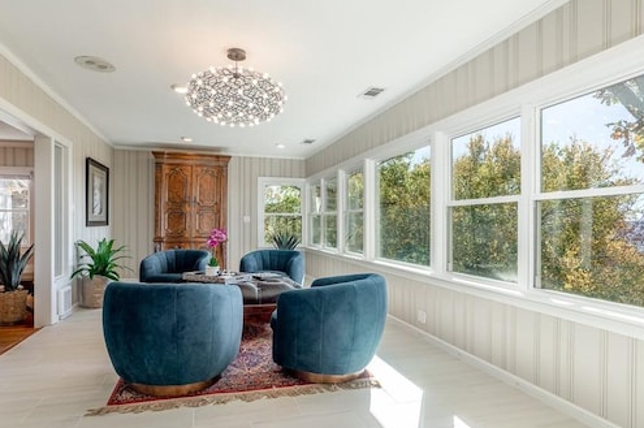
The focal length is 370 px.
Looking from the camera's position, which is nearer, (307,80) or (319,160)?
(307,80)

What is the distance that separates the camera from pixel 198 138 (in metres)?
6.14

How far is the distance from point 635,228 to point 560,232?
45 centimetres

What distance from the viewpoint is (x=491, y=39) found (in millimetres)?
2927

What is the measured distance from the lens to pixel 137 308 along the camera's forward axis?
2.19 m

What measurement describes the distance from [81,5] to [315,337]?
273 centimetres

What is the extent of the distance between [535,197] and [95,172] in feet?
18.7

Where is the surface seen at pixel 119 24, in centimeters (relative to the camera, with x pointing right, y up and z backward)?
(-146, 135, -258)

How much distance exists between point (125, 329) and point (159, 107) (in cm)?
314

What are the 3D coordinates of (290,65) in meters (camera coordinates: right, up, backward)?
(-0.29, 1.34, -3.35)

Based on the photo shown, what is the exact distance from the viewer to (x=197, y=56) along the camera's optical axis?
3.09 meters

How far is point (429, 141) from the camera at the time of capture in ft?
12.3

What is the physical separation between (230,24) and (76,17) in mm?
1063

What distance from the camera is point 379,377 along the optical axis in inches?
110

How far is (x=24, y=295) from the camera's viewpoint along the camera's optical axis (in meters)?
3.96

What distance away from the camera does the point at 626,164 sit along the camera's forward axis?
218 centimetres

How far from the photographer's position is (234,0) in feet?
7.69

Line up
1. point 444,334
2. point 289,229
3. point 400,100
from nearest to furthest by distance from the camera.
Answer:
point 444,334 < point 400,100 < point 289,229

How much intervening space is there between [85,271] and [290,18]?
4.27 meters

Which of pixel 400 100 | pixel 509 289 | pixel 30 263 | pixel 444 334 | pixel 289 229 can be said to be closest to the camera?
pixel 509 289

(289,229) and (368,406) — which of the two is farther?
(289,229)

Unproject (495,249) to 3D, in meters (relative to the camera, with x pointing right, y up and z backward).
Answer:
(1.40, -0.29, -3.07)

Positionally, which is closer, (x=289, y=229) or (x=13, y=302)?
(x=13, y=302)
